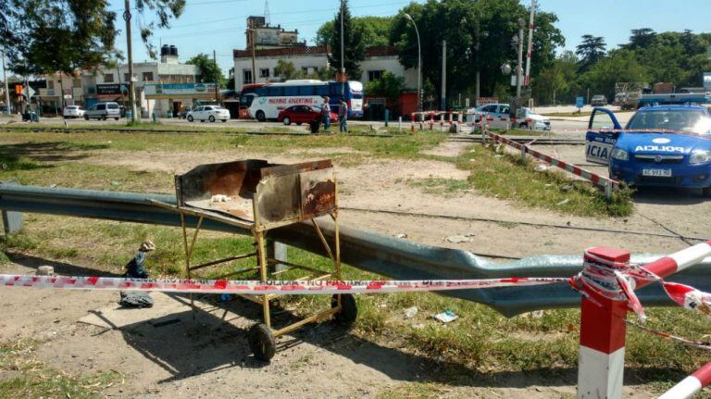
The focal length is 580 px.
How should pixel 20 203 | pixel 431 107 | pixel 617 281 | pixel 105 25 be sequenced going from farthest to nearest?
pixel 431 107, pixel 105 25, pixel 20 203, pixel 617 281

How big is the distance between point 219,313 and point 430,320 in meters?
1.83

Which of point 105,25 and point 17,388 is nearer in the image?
point 17,388

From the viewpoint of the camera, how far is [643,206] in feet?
31.8

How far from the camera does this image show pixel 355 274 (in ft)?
19.0

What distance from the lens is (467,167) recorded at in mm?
14430

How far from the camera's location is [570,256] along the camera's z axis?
3756mm

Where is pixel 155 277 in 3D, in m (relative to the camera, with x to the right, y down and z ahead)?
(-2.06, 0.80, 6.01)

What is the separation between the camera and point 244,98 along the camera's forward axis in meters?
54.8

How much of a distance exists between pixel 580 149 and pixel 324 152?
882 centimetres

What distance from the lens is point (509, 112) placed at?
3075 cm

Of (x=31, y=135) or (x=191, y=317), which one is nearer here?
(x=191, y=317)

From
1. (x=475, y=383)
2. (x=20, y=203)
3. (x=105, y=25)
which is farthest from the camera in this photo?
(x=105, y=25)

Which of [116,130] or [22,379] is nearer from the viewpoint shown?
[22,379]

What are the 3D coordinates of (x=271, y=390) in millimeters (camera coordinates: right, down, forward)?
(-534, 1214, 3721)

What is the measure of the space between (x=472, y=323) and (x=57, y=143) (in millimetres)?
24424

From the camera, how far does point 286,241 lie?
537 cm

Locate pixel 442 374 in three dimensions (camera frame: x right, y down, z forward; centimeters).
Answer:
(57, 114, 382)

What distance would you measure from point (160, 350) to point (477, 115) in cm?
2978

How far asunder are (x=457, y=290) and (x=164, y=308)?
8.92ft

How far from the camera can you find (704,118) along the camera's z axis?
11453 millimetres

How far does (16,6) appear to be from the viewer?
770 inches

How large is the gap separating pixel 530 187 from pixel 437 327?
7.31 m
